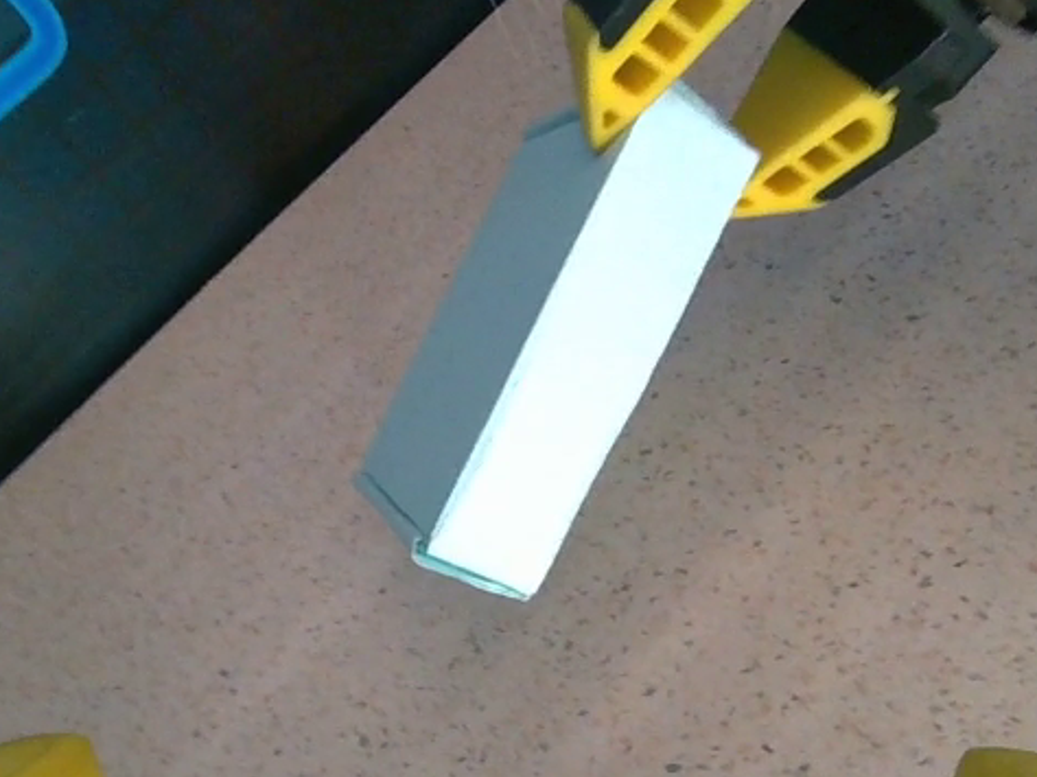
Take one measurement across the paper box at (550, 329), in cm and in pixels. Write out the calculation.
Physical span ≈ 14.8 cm
Opposite edges: (432, 567), (671, 88)
Span in pixels = √((671 - 432)² + (567 - 88)²) = 535 px
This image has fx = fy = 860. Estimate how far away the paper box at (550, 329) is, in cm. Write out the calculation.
Distance = focal length · physical span / span in pixels = 860 · 14.8 / 535 = 23.8 cm
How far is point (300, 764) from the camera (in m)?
0.323
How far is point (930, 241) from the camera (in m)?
0.337
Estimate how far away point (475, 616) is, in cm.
32.8
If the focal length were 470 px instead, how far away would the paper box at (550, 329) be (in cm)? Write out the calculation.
Distance = focal length · physical span / span in pixels = 470 · 14.8 / 535 = 13.0 cm
